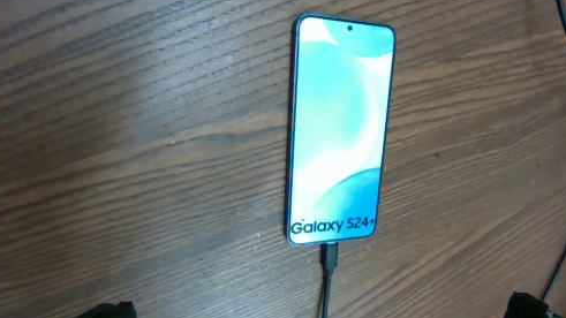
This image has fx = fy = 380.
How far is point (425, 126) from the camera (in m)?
0.30
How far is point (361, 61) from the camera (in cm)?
25.7
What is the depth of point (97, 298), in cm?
23.7
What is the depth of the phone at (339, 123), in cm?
26.9
